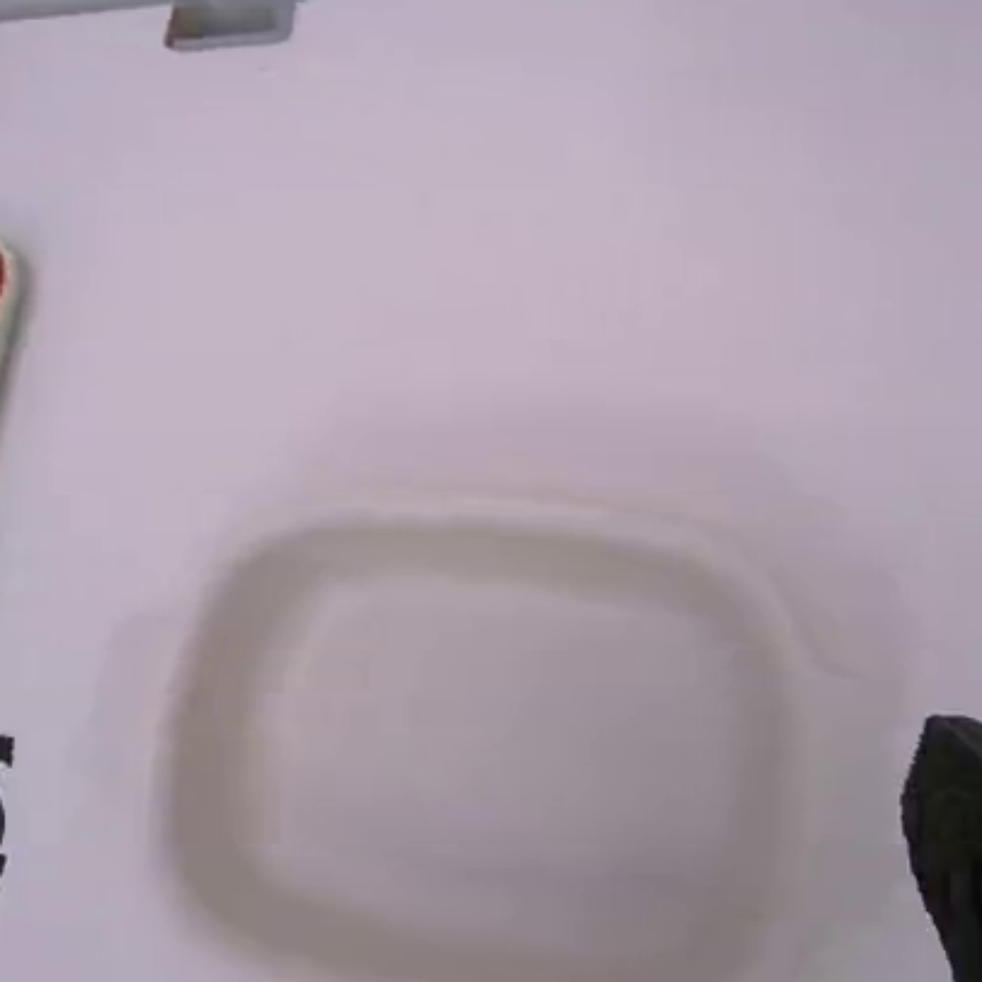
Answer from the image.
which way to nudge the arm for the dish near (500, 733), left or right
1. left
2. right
2
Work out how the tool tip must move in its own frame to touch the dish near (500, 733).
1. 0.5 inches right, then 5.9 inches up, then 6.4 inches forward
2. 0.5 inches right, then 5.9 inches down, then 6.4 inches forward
2
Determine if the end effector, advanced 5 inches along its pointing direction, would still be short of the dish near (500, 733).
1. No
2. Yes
2
